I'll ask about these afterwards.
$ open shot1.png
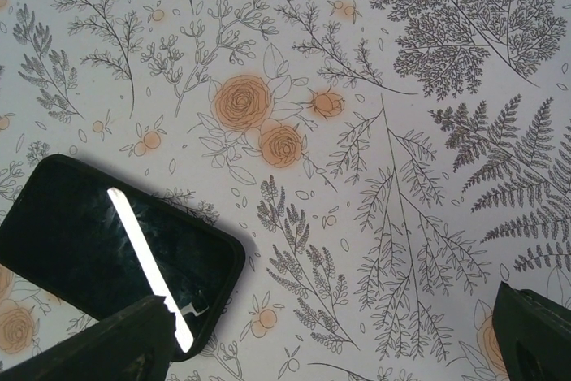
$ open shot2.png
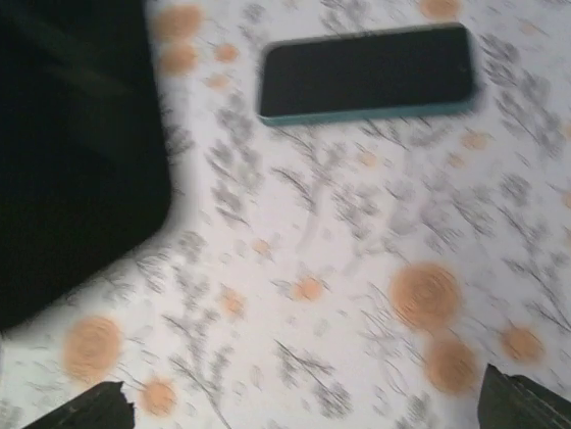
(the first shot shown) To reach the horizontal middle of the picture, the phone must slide right.
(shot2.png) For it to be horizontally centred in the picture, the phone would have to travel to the left.
